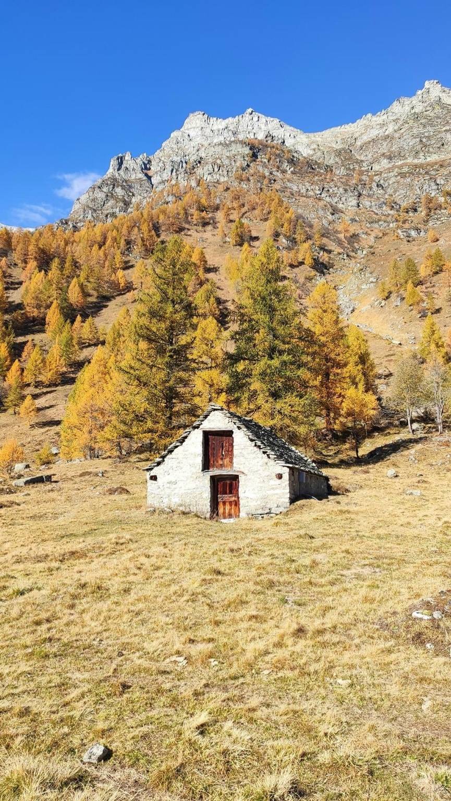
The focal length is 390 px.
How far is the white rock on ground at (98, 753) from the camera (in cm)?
471.9
